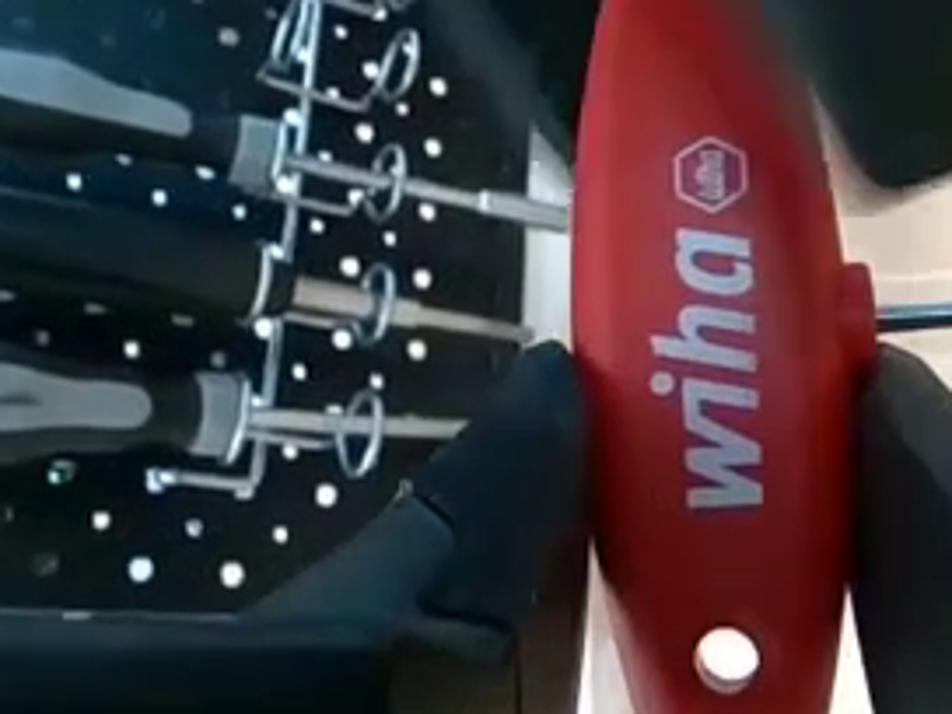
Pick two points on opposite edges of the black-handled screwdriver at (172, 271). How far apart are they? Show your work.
Physical span ≈ 2.3 cm
Endpoints: (166, 309), (181, 226)
Span in the image = √((181 - 166)² + (309 - 226)²) = 84 px
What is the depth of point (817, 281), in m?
0.09
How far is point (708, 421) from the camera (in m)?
0.09
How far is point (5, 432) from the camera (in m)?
0.28
